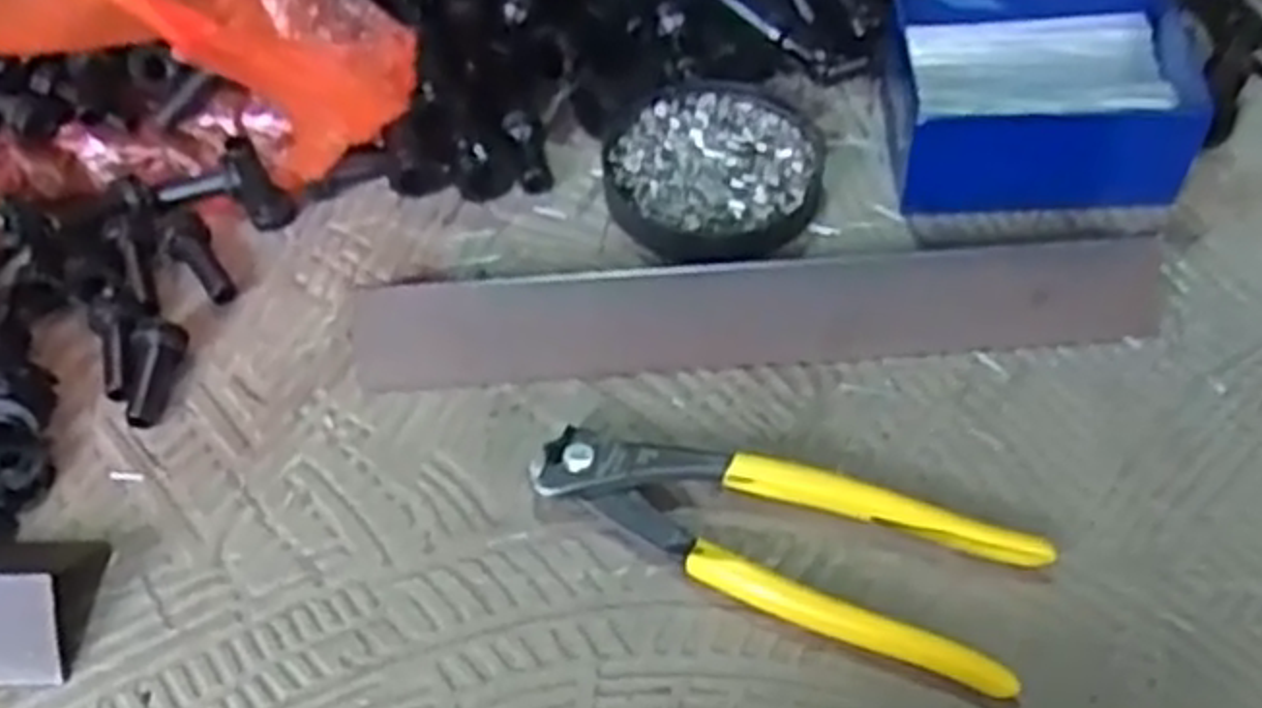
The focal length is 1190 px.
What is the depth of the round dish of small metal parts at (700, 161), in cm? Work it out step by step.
Edges: (601, 168), (824, 168)
Physical size across the view ~ 8.8 cm
Size in pixels = 824 - 601 = 223 px
Distance = focal length * physical size / size in pixels = 1190 * 8.8 / 223 = 47.0 cm
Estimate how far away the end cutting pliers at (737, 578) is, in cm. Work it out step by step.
Edges: (530, 469), (1020, 693)
Physical size across the view ~ 17.2 cm
Size in pixels = sqrt((1020 - 530)**2 + (693 - 469)**2) = 539 px
Distance = focal length * physical size / size in pixels = 1190 * 17.2 / 539 = 38.0 cm
